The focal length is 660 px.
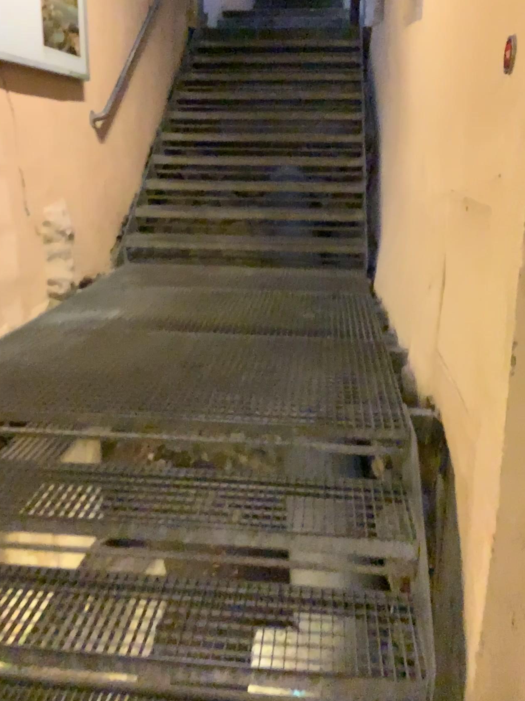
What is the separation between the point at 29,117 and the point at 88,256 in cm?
100

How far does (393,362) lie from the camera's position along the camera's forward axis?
2.56 meters

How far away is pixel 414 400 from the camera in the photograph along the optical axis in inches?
92.6

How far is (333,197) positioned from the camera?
4.61 metres

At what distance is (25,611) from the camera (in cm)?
169

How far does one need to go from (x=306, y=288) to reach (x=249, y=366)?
57.2 inches

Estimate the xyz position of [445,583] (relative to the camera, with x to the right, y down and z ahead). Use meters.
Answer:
(0.48, 0.61, 1.79)

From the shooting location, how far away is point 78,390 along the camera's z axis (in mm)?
2182

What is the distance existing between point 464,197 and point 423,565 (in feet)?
3.21

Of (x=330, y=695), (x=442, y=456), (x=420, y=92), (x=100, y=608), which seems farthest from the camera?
(x=420, y=92)

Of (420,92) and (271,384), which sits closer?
(271,384)

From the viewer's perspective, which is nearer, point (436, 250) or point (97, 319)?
point (436, 250)

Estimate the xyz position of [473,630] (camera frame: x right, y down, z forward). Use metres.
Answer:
(0.46, 0.61, 1.48)

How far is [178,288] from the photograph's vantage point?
3766 mm

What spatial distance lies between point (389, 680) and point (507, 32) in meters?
1.40

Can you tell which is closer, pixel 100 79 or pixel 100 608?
pixel 100 608

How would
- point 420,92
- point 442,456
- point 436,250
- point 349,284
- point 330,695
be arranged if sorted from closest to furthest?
point 330,695
point 442,456
point 436,250
point 420,92
point 349,284

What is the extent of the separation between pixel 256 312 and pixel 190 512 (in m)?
1.58

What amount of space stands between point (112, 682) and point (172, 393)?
2.89ft

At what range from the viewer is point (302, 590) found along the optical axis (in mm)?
1786

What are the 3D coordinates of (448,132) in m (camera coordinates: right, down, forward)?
(0.56, -0.66, 2.00)

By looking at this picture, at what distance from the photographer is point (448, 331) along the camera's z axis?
6.32ft

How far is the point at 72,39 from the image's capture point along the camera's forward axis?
3415mm
